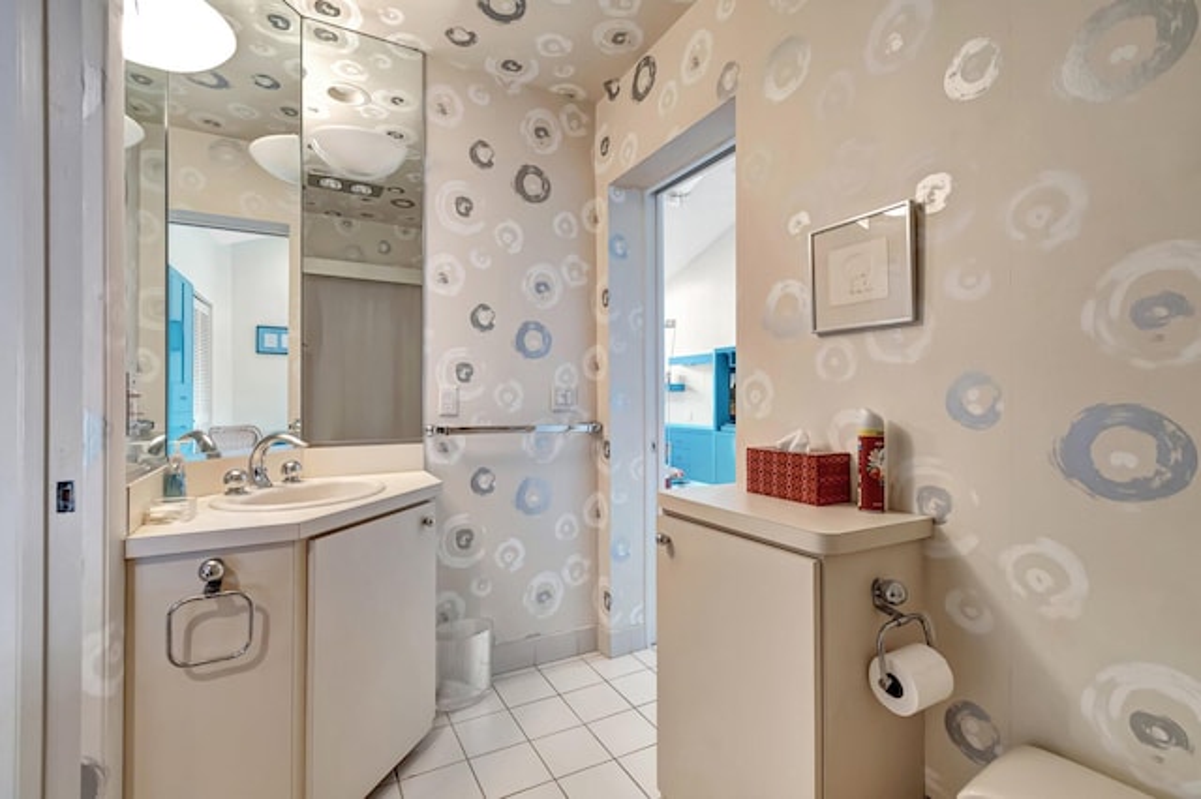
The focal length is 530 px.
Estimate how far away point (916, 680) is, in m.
0.94
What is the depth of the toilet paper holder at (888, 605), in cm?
99.6
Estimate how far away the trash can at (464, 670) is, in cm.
193.0
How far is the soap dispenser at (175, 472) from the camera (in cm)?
137.5
